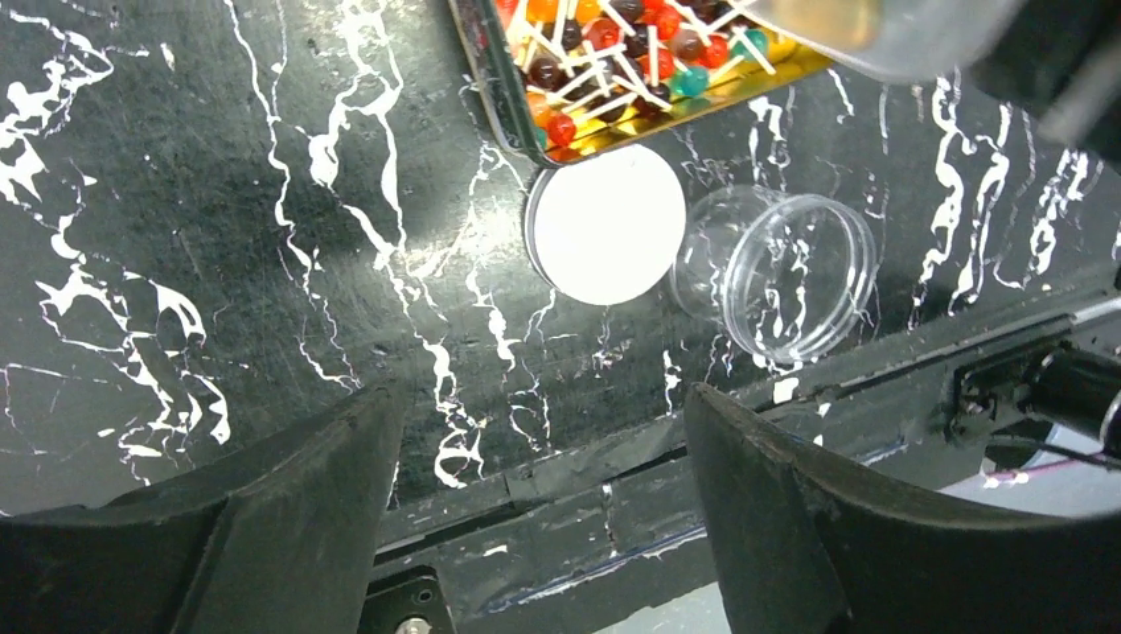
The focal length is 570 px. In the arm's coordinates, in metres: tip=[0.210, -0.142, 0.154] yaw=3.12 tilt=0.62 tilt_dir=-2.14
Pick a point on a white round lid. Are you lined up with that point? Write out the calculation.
White round lid: at (604, 211)
Where the gripper would land if lowered straight down: (442, 263)
Gap right in the picture ≈ 0.079 m
Gap up in the picture ≈ 0.022 m
Picture right, in the arm's axes = (cos(yaw), sin(yaw)) = (cos(3.12), sin(3.12)) = (-1.000, 0.022)
Picture up, in the arm's axes = (-sin(yaw), cos(yaw)) = (-0.022, -1.000)
Move = gap right × picture right + gap up × picture up = 0.079 × (-1.000, 0.022) + 0.022 × (-0.022, -1.000) = (-0.079, -0.020) m
Target = tip + move = (0.210, -0.142) + (-0.079, -0.020) = (0.131, -0.162) m
Length of the move = √((-0.079)² + (-0.020)²) = 0.081 m
Lined up (within 0.02 m)? 0.081 ≥ 0.02, so no
